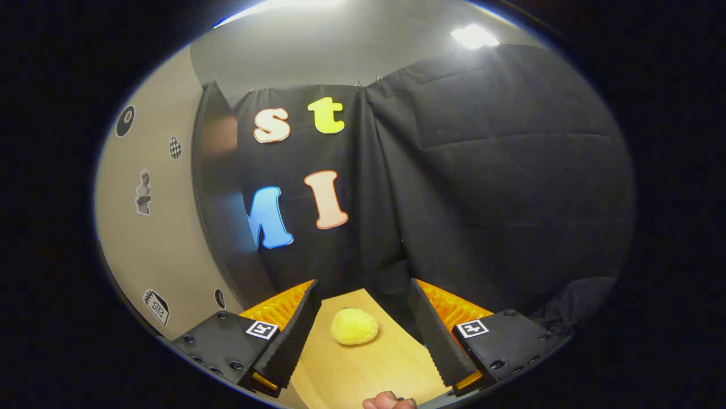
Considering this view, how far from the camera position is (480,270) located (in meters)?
0.59

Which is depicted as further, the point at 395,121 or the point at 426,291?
the point at 395,121

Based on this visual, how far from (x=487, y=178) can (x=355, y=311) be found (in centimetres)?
73.0

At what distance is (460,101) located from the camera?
55.3cm

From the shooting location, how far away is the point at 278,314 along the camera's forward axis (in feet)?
0.28

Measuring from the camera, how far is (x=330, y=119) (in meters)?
0.89

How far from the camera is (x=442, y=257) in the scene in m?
0.70

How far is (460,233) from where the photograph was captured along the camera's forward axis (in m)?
0.64

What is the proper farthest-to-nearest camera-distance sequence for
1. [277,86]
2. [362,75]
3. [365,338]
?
[362,75] → [277,86] → [365,338]

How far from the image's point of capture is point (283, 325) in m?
0.07

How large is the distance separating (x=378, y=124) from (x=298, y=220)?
71.4cm

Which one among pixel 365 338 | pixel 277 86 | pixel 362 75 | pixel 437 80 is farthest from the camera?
pixel 362 75

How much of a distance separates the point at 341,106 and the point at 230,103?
26.62 inches

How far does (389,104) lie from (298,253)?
99.2 cm

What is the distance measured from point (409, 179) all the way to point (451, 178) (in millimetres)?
202

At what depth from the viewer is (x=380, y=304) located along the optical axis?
0.94 meters

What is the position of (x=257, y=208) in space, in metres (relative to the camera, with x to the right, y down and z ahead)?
(-0.487, -0.001, 0.722)

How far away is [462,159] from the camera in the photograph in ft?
1.96

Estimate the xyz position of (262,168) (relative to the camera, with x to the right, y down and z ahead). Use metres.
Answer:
(-0.487, -0.216, 0.749)

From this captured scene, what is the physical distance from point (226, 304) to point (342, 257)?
674mm

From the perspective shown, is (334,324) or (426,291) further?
(334,324)

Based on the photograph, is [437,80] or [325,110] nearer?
[437,80]

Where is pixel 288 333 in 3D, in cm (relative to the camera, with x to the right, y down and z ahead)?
(-3.9, 7.3, 6.7)
